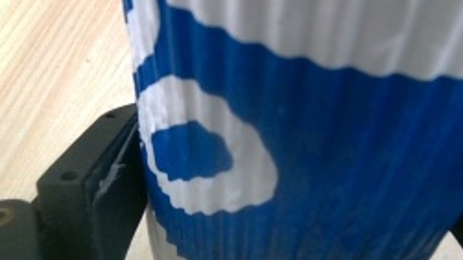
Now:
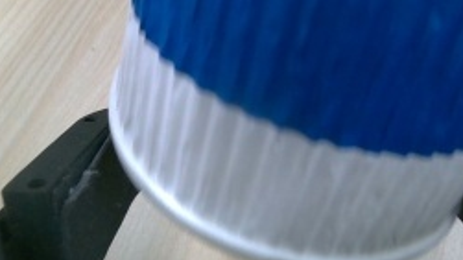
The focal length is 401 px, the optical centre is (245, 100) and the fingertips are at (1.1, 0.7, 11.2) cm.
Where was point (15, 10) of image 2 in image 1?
[11, 23]
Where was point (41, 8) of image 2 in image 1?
[36, 21]
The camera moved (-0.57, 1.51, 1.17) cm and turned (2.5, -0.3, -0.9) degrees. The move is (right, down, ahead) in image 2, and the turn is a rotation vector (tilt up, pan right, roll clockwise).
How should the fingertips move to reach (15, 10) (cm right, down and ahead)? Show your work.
Match in image 1: (11, 23)
Lens distortion: small
Without the rotation = (11, 23) rotated by (-2.5, 0.3, 0.9) degrees = (17, 38)
Shift in y = 38 − 10 = 28 px
Pixels from centre = 38 − 100 = -62 px
Depth = (focal length × move down − pixels from centre × move ahead) ÷ shift = (401 × 1.51 − (-62) × 1.17) ÷ 28 = (605.51 − (-72.54)) ÷ 28 = 678.05 ÷ 28 = 24.2 cm
Right of the camera = (x − centre x) × depth ÷ focal length = (15 − 245) × 24.2 ÷ 401 = -13.9 cm
Down from the camera = (y − centre y) × depth ÷ focal length = (10 − 100) × 24.2 ÷ 401 = -5.4 cm
Offset = (right, down, depth) − fingertips = (-13.9, -5.4, 24.2) − (1.1, 0.7, 11.2) = (-15.0, -6.1, 13.0) cm
Would closing now pinch that exact spot? no
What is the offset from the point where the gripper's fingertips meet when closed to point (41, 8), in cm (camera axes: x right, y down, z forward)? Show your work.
Match in image 1: (36, 21)
Lens distortion: small
Without the rotation = (36, 21) rotated by (-2.5, 0.3, 0.9) degrees = (41, 36)
Shift in y = 36 − 8 = 28 px
Pixels from centre = 36 − 100 = -64 px
Depth = (focal length × move down − pixels from centre × move ahead) ÷ shift = (401 × 1.51 − (-64) × 1.17) ÷ 28 = (605.51 − (-74.88)) ÷ 28 = 680.39 ÷ 28 = 24.3 cm
Right of the camera ≈ -12.5 cm
Down from the camera ≈ -5.7 cm
Offset = (right, down, depth) − fingertips = (-12.5, -5.7, 24.3) − (1.1, 0.7, 11.2) = (-13.6, -6.4, 13.1) cm
Would closing now pinch that exact spot? no
